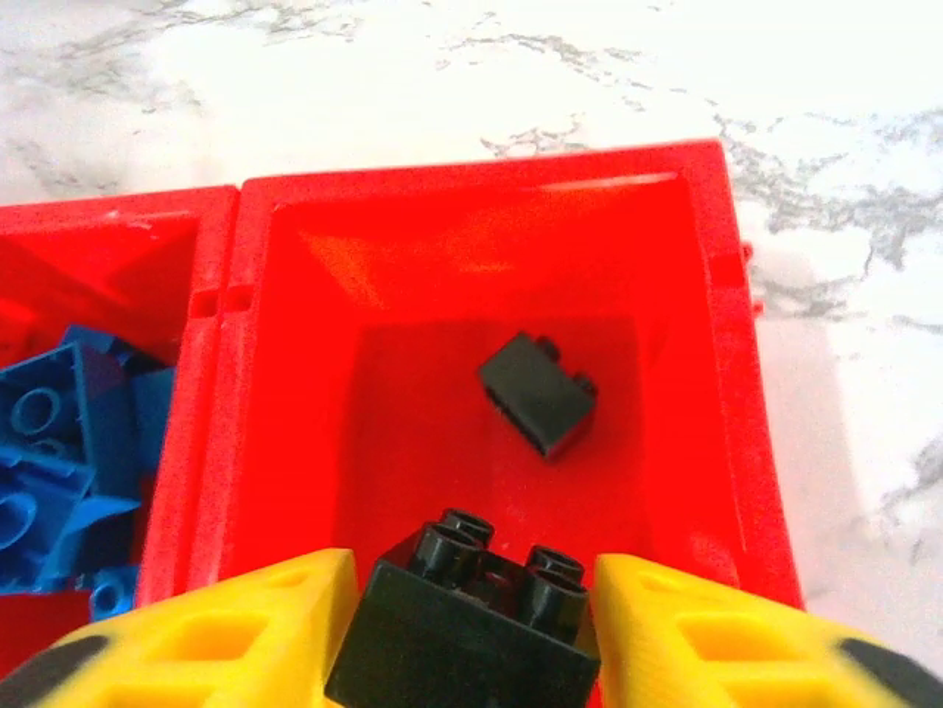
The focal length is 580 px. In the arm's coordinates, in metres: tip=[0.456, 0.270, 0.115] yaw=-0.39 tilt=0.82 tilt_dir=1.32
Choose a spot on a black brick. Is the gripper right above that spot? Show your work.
Black brick: pixel (469, 627)
Going straight down, the gripper lands at: (474, 582)
Gap right in the image ≈ 0.001 m
Gap up in the image ≈ -0.006 m
Image right, in the arm's axes = (cos(yaw), sin(yaw)) = (cos(-0.39), sin(-0.39)) = (0.925, -0.380)
Image up, in the arm's axes = (-sin(yaw), cos(yaw)) = (0.380, 0.925)
Move = gap right × image right + gap up × image up = 0.001 × (0.925, -0.380) + (-0.006) × (0.380, 0.925) = (-0.001, -0.006) m
Goal = tip + move = (0.456, 0.270) + (-0.001, -0.006) = (0.455, 0.264) m
Length of the move = √((-0.001)² + (-0.006)²) = 0.006 m
Lined up (within 0.02 m)? 0.006 < 0.02, so yes
